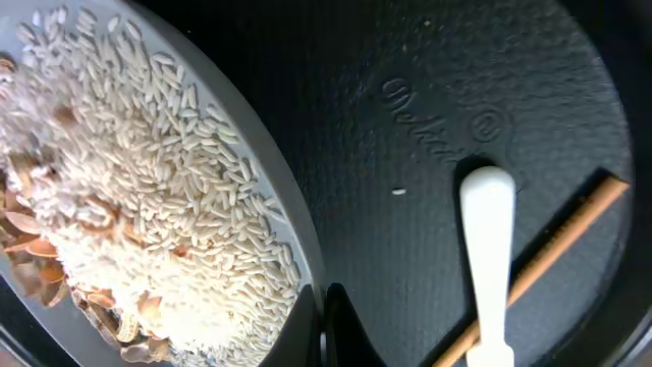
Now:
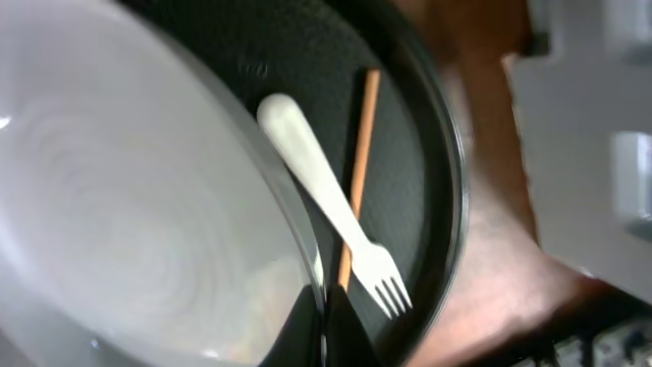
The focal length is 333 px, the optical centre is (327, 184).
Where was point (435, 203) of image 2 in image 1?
[595, 332]
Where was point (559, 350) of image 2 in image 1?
out of view
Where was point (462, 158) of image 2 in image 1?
out of view
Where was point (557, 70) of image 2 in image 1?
out of view
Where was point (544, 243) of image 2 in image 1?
out of view
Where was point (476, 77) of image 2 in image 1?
out of view
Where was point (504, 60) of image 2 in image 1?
out of view
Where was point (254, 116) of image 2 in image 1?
[459, 180]
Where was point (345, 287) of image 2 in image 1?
out of view
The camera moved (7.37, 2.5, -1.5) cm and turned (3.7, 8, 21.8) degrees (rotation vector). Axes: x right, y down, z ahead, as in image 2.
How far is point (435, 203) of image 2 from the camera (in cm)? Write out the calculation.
Match in image 1: (595, 332)
Lens distortion: small
Without the rotation = (595, 332) rotated by (-3.7, -8, -21.8) degrees = (566, 247)
Disparity in x = 566 - 435 = 131 px
Pixels from centre = 566 - 327 = 239 px
Depth = (focal length · move right - pixels from centre · move ahead) / disparity = (333 · 7.37 - 239 · (-1.5)) / 131 = (2454.21 - (-358.5)) / 131 = 2812.71 / 131 = 21.5 cm
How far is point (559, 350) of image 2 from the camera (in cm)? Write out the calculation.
Match in image 1: out of view, so can't triangulate
Estimated depth ≈ 28.1 cm
